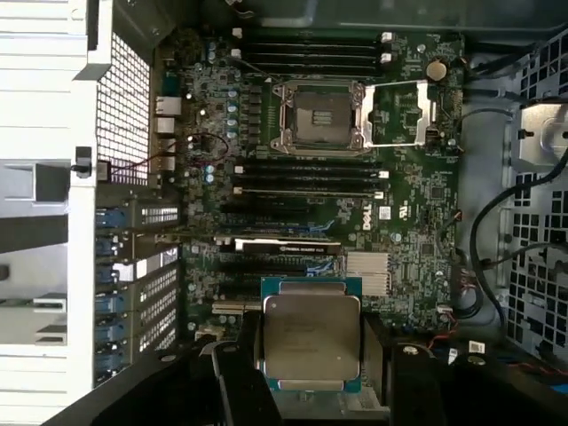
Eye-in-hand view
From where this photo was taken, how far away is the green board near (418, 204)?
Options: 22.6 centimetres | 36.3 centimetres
36.3 centimetres
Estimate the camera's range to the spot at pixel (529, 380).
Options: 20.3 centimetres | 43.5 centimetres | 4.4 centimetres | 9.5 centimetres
9.5 centimetres
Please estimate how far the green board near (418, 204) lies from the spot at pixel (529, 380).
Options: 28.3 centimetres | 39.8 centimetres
28.3 centimetres
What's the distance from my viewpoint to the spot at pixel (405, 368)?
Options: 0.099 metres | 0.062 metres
0.099 metres
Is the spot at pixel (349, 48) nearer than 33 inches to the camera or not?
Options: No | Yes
Yes
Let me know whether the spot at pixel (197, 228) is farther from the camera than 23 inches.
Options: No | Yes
No
